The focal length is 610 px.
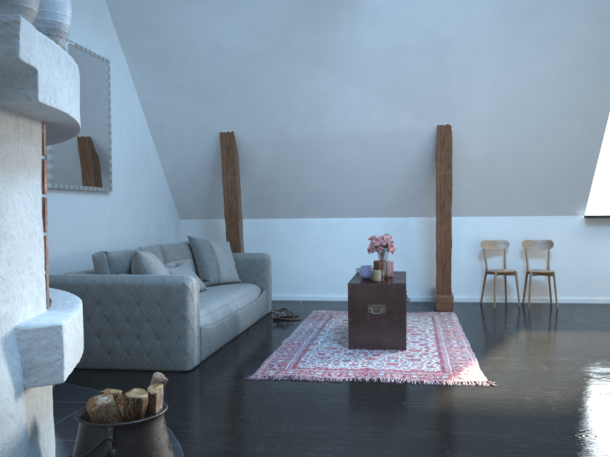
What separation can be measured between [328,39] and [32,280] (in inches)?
157

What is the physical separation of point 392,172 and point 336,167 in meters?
0.60

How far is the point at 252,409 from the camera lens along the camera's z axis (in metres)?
3.15

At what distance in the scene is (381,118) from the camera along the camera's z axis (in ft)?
19.6

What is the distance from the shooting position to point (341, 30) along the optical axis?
5.41 metres

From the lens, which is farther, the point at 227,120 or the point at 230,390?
the point at 227,120

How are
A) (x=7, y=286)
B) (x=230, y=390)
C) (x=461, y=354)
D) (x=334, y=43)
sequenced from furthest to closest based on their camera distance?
1. (x=334, y=43)
2. (x=461, y=354)
3. (x=230, y=390)
4. (x=7, y=286)

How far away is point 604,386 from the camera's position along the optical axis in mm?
3433

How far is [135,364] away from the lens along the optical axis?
3960 millimetres

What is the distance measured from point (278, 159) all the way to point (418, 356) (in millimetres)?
2989

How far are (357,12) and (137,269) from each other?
2915 millimetres

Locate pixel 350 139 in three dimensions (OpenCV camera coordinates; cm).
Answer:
(47, -92, 619)

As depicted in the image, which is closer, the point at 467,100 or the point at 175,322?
the point at 175,322

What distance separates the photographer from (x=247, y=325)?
17.4 ft

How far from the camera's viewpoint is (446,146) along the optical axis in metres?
5.97

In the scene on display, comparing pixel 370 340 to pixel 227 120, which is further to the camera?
pixel 227 120

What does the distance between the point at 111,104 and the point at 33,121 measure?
3561 millimetres

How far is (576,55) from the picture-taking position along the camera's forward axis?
530 cm

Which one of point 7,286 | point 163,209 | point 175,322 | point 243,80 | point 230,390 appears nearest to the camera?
point 7,286

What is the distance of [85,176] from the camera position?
16.7 ft

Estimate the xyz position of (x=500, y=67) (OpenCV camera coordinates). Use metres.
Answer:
(1.78, -1.47, 5.46)

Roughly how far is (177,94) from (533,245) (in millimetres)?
4052

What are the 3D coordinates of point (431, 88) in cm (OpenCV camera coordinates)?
(120, -132, 569)
